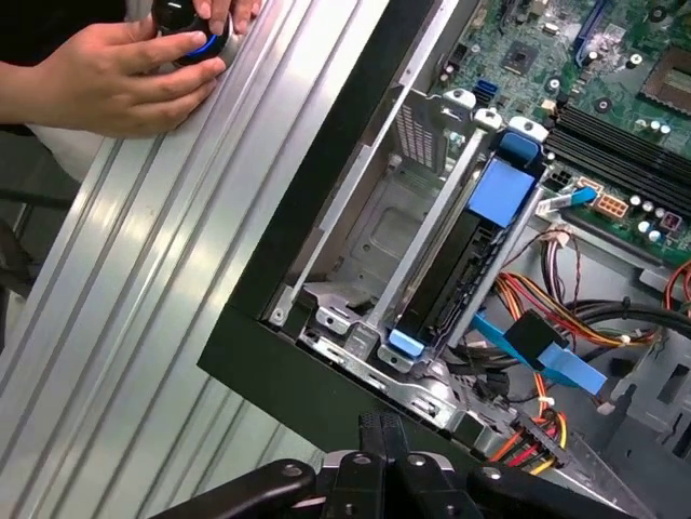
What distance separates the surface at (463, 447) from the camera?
That's 19cm.

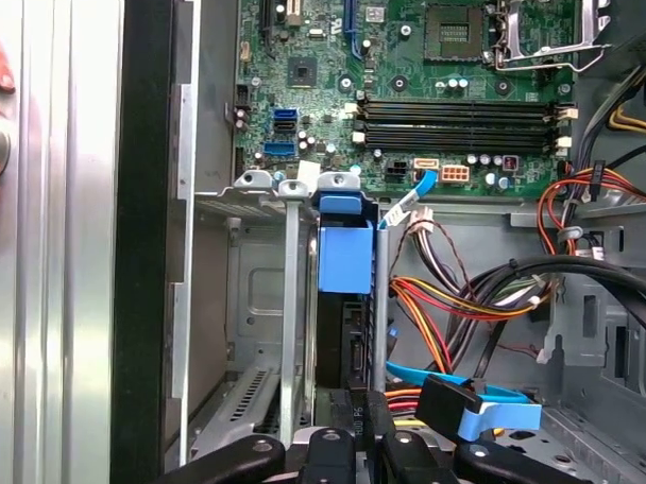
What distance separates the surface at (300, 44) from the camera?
That's 31cm.

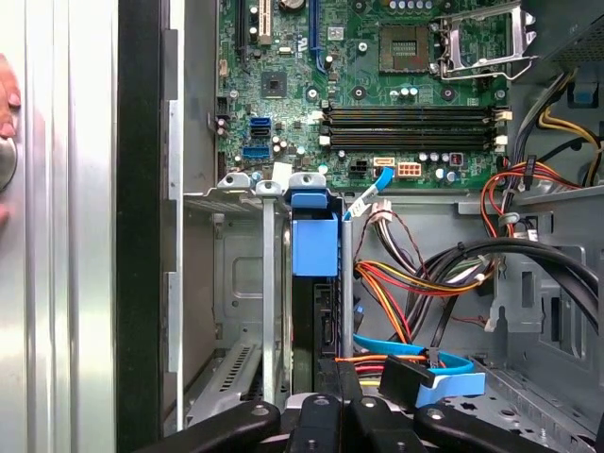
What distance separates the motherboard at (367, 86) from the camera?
That's 32cm.

